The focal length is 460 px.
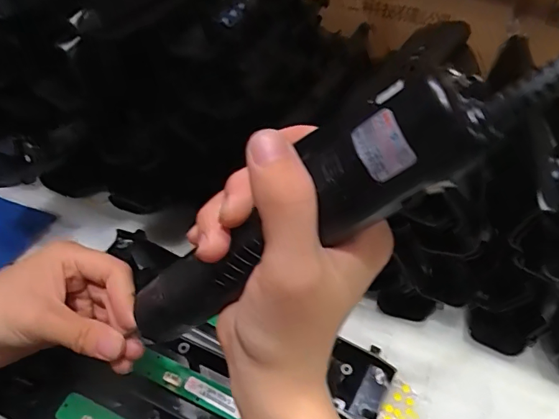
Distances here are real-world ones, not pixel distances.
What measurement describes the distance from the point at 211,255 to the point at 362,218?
0.225 feet

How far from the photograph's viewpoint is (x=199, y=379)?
34.4cm

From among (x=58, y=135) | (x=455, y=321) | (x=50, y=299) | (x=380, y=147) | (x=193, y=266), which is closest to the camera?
(x=380, y=147)

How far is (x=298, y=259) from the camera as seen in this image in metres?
0.164

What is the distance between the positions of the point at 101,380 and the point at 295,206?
263mm

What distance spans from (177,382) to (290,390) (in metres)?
0.189

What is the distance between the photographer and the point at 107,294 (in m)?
0.305

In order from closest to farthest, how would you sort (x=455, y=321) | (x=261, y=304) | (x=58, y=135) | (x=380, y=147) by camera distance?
1. (x=380, y=147)
2. (x=261, y=304)
3. (x=58, y=135)
4. (x=455, y=321)

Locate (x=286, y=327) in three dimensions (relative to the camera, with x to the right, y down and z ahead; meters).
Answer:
(0.003, 0.044, 0.169)

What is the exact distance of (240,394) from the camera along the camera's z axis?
197 mm

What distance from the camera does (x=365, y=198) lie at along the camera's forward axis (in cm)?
16.3

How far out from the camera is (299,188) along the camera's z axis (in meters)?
0.160

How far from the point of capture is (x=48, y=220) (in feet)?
1.525

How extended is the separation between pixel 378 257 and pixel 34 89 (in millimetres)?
313

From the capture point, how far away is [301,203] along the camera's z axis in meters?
0.160

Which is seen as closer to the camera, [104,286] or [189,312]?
[189,312]

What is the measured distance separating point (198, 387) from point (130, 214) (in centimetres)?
20.9

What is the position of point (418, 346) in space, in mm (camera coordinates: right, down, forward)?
(120, 119, 391)

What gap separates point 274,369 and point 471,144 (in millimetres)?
111

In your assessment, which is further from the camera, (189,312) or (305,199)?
(189,312)

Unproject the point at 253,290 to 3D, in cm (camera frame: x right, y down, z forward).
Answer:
(-1.0, 3.1, 17.7)

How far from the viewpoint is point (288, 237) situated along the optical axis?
163mm

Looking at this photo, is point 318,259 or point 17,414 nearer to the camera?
point 318,259
